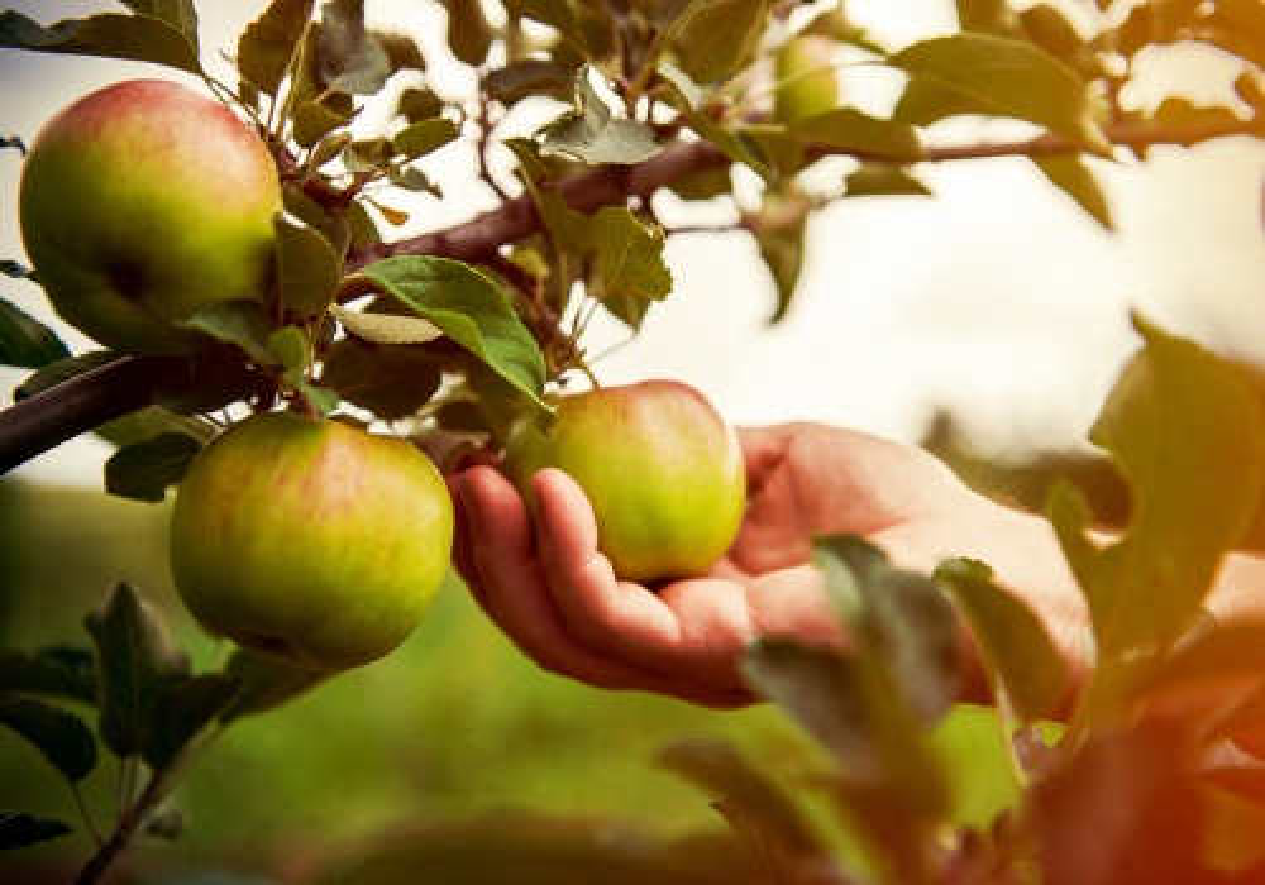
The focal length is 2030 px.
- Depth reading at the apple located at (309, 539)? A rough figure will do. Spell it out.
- Fifty-seven centimetres
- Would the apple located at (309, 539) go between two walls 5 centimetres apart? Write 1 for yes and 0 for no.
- 0
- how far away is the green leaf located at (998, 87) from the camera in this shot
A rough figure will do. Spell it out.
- Sixty-three centimetres
